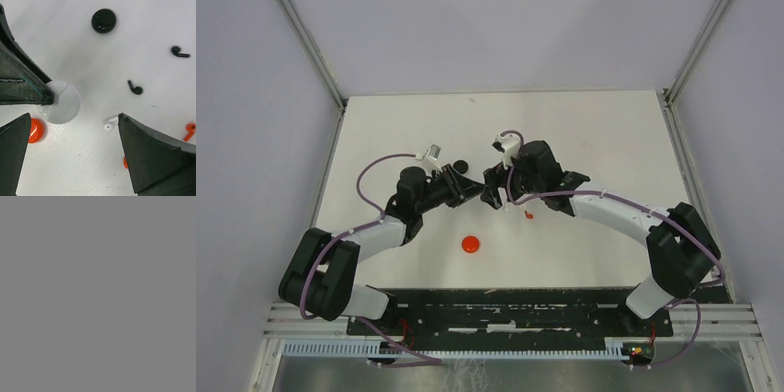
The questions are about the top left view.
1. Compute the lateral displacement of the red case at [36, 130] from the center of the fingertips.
left by 76 mm
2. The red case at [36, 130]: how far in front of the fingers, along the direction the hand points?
about 65 mm
